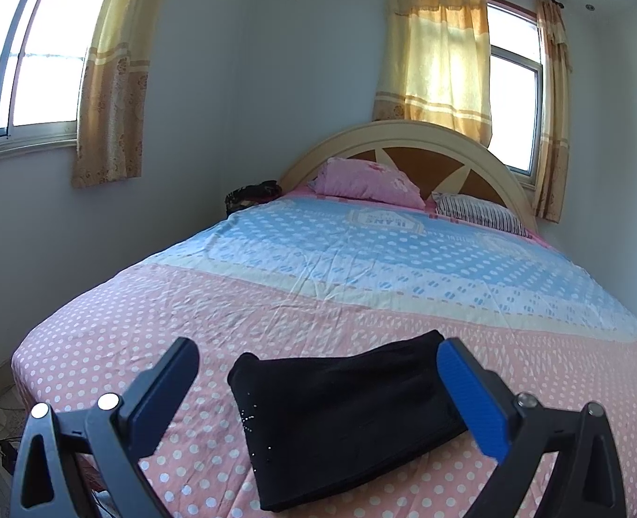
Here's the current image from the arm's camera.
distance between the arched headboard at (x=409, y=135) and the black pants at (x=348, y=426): 1.86 m
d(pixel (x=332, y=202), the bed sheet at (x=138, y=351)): 1.19 m
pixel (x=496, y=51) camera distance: 1.42 m
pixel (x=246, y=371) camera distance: 0.27 m
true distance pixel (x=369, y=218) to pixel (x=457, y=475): 1.05 m
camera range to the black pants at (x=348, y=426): 0.24 m
